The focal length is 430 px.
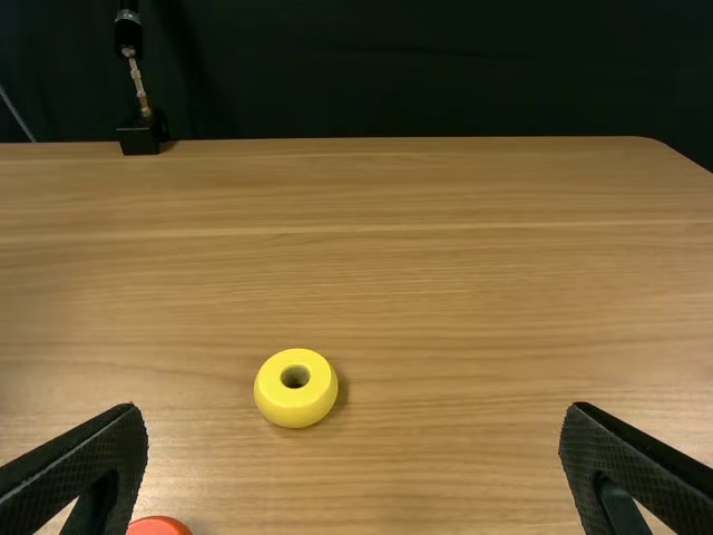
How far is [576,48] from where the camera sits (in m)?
0.595

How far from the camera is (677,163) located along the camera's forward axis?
534 millimetres

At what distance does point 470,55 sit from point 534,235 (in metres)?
0.340

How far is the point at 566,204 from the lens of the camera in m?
0.451

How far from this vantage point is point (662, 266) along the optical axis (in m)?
0.367

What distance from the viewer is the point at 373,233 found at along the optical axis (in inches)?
16.05

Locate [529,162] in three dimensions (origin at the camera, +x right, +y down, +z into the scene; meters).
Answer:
(0.224, -0.134, 0.536)

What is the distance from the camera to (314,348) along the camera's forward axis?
0.971ft

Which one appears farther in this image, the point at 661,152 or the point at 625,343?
the point at 661,152

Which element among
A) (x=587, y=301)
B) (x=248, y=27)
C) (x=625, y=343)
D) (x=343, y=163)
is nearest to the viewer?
(x=625, y=343)

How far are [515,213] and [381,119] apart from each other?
0.312m

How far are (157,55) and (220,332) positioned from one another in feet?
1.702

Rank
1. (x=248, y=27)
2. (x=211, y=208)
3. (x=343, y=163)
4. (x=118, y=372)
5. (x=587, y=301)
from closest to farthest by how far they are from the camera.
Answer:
(x=118, y=372) → (x=587, y=301) → (x=211, y=208) → (x=343, y=163) → (x=248, y=27)

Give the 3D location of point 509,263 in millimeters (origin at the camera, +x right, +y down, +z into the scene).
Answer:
(138, -5, 371)

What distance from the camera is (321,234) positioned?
0.406 metres

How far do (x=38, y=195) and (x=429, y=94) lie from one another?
0.522 meters

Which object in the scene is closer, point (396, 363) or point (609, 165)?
point (396, 363)

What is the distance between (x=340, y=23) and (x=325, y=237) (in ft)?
1.204

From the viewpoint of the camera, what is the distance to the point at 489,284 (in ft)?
1.145

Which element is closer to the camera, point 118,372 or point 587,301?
point 118,372

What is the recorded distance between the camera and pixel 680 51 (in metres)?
0.591

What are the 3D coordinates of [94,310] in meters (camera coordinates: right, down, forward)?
(-0.193, 0.031, 0.324)

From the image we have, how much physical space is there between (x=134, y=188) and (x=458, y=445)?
426mm
